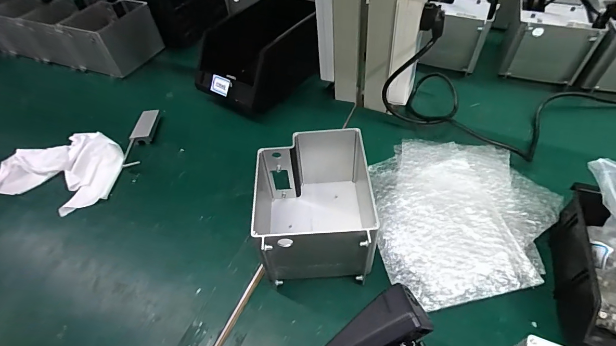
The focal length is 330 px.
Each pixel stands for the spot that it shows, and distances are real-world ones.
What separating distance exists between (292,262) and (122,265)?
0.775 feet

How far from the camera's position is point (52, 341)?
0.379 metres

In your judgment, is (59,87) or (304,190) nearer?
(304,190)

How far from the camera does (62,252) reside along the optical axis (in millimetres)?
450

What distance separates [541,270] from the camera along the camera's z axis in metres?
0.389

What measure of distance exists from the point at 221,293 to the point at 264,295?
5.3 centimetres

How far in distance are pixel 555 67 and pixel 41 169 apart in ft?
2.903

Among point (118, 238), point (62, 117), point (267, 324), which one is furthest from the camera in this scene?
point (62, 117)

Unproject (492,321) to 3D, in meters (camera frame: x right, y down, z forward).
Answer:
(0.202, 0.163, 0.365)

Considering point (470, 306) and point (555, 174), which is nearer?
point (470, 306)

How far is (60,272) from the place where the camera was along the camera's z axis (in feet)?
1.420

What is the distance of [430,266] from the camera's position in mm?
391

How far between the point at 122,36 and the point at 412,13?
0.598 metres

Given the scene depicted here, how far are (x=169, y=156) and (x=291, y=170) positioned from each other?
247 mm

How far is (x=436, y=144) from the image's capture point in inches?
20.47

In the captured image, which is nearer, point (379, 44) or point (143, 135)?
point (379, 44)

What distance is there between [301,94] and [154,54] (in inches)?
16.11

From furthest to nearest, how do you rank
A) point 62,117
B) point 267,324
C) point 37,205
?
point 62,117 > point 37,205 > point 267,324

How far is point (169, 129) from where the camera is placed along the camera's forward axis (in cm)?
60.9

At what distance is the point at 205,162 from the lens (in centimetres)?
53.7

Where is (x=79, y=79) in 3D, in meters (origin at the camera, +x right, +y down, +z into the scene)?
(-0.505, -0.207, 0.735)

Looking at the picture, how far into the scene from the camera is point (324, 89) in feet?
2.060

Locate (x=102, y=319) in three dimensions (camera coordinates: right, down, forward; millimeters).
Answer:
(-241, 171, 389)
